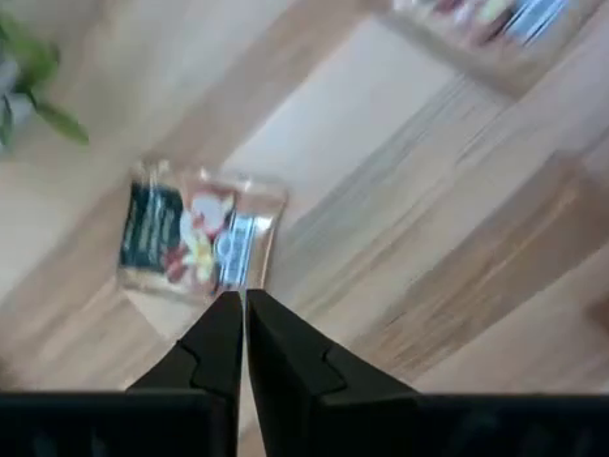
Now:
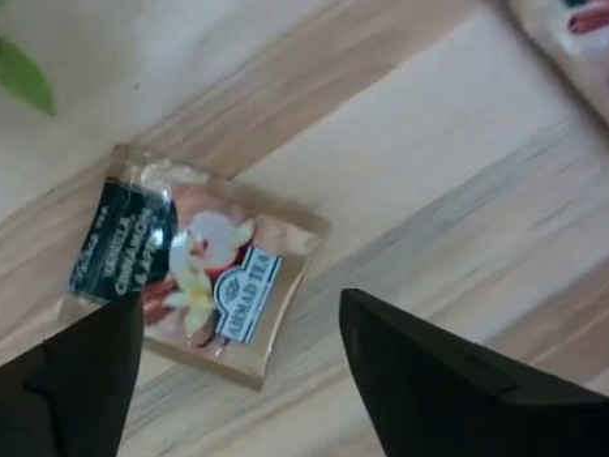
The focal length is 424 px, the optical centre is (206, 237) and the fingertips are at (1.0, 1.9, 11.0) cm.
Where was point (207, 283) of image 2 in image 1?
[208, 244]
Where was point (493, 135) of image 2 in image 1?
[400, 101]
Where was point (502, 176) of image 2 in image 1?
[416, 131]
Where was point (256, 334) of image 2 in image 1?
[248, 278]
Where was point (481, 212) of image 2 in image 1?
[406, 161]
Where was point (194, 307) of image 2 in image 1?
[202, 263]
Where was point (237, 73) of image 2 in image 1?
[208, 97]
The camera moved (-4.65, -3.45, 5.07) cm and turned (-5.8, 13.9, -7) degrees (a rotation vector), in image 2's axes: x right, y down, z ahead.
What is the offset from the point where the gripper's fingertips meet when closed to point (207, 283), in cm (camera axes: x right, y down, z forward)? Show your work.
Match in image 1: (208, 244)
Lens distortion: small
Without the rotation = (208, 244) rotated by (5.8, -13.9, 7) degrees = (105, 194)
Disparity in x = 105 − 207 = -102 px
Pixels from centre = 105 − 206 = -101 px
Depth = (focal length × move right − pixels from centre × move ahead) / disparity = (424 × (-4.65) − (-101) × 5.07) / (-102) = (-1971.6 − (-512.07)) / (-102) = -1459.53 / (-102) = 14.3 cm
Right of the camera = (x − centre x) × depth / focal length = (207 − 206) × 14.3 / 424 = 0.0 cm
Down from the camera = (y − centre y) × depth / focal length = (283 − 237) × 14.3 / 424 = 1.6 cm
Offset = (right, down, depth) − fingertips = (0.0, 1.6, 14.3) − (1.0, 1.9, 11.0) = (-1.0, -0.3, 3.3) cm
Between the fingers? no
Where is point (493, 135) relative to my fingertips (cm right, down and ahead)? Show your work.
Match in image 1: (400, 101)
Lens distortion: small
Without the rotation = (400, 101) rotated by (5.8, -13.9, 7) degrees = (307, 83)
Disparity in x = 307 − 493 = -186 px
Pixels from centre = 307 − 206 = 101 px
Depth = (focal length × move right − pixels from centre × move ahead) / disparity = (424 × (-4.65) − 101 × 5.07) / (-186) = (-1971.6 − 512.07) / (-186) = -2483.67 / (-186) = 13.4 cm
Right of the camera = (x − centre x) × depth / focal length = (493 − 206) × 13.4 / 424 = 9.1 cm
Down from the camera = (y − centre y) × depth / focal length = (135 − 237) × 13.4 / 424 = -3.2 cm
Offset = (right, down, depth) − fingertips = (9.1, -3.2, 13.4) − (1.0, 1.9, 11.0) = (8.1, -5.1, 2.4) cm
Between the fingers? no
